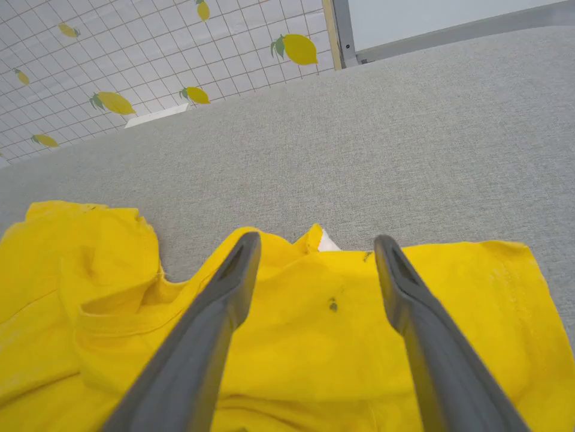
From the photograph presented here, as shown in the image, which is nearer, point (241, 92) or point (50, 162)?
point (50, 162)

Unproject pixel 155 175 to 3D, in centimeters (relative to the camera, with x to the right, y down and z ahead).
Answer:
(-13.6, -4.2, 31.5)

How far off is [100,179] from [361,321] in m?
0.329

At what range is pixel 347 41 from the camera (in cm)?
91.1

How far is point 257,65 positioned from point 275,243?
77.0 cm

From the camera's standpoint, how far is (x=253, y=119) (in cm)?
33.7

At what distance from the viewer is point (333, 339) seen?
6.15 inches

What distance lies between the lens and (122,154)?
37.1 cm

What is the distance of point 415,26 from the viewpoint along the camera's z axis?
2.916ft

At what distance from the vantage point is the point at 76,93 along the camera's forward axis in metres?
0.908

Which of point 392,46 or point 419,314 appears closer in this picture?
point 419,314

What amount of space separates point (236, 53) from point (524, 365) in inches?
34.78

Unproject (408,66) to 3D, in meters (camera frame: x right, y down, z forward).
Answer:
(0.138, -0.169, 0.324)

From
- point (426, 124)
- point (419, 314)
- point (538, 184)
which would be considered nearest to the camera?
point (419, 314)

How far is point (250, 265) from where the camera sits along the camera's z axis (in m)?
0.096

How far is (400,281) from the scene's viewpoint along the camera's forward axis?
0.280ft

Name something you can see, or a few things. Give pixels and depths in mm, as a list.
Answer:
- small white label [330,243]: 198 mm

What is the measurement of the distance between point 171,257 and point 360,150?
6.92 inches
